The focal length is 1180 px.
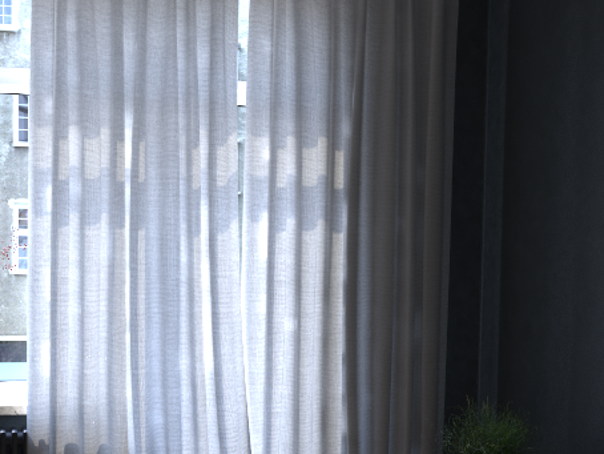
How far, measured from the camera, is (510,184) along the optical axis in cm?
524

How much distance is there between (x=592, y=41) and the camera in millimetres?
4609

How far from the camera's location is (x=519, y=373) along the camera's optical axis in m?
5.08

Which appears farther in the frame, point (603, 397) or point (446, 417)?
point (446, 417)

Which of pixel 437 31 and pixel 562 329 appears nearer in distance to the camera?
pixel 562 329

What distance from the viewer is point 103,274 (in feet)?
15.8

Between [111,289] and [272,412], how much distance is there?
0.85 metres

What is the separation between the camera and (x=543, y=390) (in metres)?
4.86

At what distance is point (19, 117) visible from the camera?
5133mm

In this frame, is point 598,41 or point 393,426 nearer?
point 598,41

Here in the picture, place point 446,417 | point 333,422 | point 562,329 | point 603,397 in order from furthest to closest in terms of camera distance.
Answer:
point 446,417
point 333,422
point 562,329
point 603,397

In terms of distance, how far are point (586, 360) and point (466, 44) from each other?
1675 mm

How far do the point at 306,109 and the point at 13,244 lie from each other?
1.39 m

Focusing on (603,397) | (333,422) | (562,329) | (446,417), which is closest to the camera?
(603,397)

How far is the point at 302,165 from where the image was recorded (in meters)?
5.03

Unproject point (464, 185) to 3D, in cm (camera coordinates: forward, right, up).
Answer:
(547, 75, 19)

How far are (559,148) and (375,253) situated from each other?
0.90m

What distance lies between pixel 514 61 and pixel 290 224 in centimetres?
122

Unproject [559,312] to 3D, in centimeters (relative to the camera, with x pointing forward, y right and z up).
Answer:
(477, 104, -35)

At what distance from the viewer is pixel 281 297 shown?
499 centimetres

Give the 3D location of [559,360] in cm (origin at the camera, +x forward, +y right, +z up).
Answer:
(475, 104, -54)

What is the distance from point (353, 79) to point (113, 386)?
5.44ft

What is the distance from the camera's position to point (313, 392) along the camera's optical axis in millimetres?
5063
